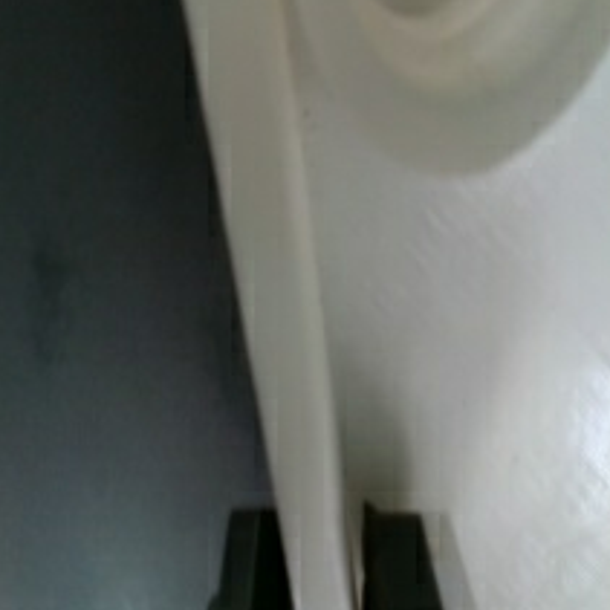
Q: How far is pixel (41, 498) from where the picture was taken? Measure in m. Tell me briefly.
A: It's roughly 0.092m from the lens.
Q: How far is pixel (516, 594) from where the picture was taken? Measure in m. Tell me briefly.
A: It's roughly 0.099m from the lens.
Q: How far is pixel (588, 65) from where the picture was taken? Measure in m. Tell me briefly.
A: It's roughly 0.071m from the lens.
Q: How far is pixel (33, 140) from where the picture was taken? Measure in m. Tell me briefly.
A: It's roughly 0.074m from the lens.
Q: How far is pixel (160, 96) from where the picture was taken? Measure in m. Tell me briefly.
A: It's roughly 0.072m from the lens.
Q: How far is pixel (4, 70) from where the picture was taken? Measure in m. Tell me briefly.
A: It's roughly 0.071m from the lens.
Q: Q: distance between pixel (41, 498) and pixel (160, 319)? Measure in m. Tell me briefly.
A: 0.035m
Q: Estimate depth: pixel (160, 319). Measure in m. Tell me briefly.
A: Around 0.082m.
